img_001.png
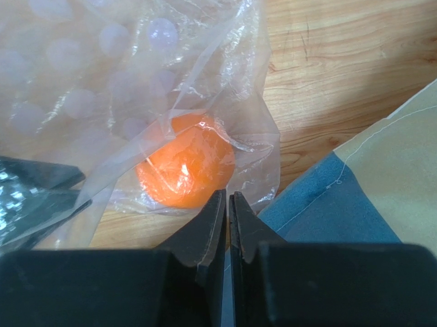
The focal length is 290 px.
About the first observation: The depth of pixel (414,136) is 16.2 cm.
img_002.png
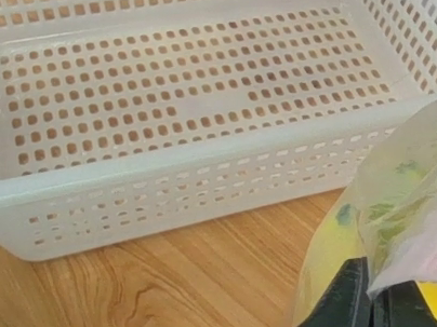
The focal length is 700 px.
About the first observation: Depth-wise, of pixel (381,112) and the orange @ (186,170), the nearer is the orange @ (186,170).
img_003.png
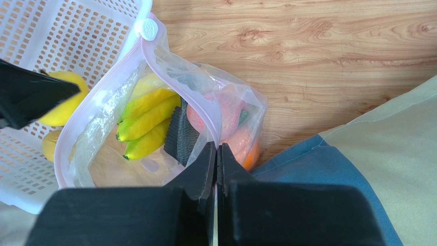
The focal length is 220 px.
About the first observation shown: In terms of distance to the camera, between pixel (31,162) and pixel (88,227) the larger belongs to pixel (88,227).
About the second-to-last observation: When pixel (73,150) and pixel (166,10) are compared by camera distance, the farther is pixel (166,10).
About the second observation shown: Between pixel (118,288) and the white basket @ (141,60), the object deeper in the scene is the white basket @ (141,60).
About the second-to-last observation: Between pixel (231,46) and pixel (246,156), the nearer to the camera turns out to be pixel (246,156).
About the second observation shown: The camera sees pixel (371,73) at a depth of 51.7 cm.
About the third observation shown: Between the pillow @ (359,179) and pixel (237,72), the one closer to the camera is the pillow @ (359,179).
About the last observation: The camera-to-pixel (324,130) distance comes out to 36.1 cm.
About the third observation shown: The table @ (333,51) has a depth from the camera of 36.0 cm.
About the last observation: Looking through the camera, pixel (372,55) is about 35.5 cm away.
